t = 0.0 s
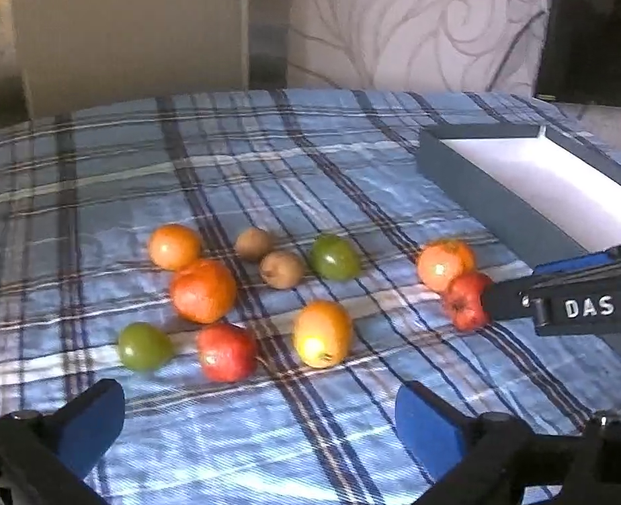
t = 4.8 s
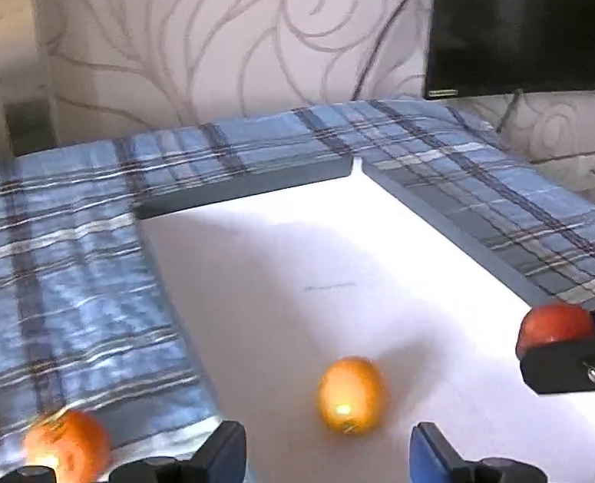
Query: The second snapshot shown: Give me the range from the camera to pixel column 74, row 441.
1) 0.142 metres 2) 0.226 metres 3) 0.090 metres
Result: 2
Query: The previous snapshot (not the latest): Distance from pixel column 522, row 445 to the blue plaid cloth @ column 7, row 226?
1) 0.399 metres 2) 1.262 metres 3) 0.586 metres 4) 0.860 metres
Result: 1
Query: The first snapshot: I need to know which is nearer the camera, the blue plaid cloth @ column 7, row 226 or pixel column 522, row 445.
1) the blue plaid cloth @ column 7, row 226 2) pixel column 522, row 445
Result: 2
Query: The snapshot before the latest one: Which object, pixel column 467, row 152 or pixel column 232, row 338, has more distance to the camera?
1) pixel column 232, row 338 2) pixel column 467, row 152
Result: 2
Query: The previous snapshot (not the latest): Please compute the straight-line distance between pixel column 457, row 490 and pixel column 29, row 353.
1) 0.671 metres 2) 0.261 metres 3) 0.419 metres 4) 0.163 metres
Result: 2
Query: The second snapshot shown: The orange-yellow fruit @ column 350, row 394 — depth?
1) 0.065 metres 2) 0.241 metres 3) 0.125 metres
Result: 2
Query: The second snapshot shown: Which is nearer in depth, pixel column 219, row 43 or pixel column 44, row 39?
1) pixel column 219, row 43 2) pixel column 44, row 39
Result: 2
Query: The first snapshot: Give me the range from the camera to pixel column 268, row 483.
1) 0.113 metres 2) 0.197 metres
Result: 2
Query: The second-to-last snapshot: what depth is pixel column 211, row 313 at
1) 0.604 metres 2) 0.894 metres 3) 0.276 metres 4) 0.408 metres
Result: 3
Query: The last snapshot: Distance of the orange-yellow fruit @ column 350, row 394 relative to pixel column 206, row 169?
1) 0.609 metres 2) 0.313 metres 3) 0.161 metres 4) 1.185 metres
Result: 2
